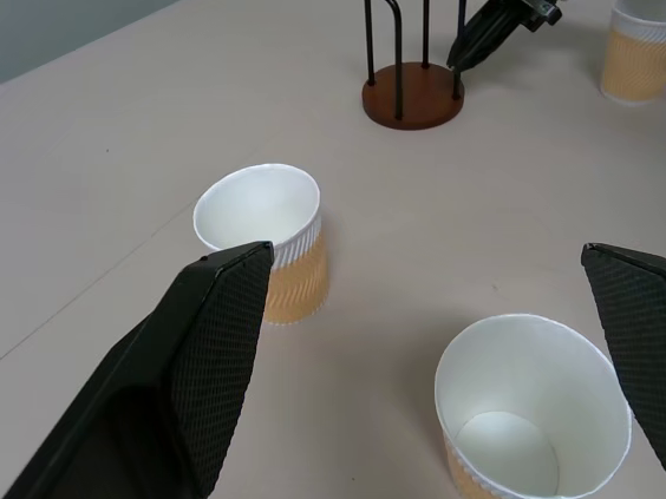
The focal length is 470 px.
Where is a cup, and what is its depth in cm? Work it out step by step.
Location: (268, 202)
Endpoints: (229, 175), (325, 296)
Size in pixels = √((325 - 229)² + (296 - 175)²) = 154 px
Physical size ≈ 9.8 cm
Depth = focal length × physical size / size in pixels = 470 × 9.8 / 154 = 29.9 cm
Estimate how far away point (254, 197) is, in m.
0.283
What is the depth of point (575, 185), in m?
0.361
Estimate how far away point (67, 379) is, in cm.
28.2
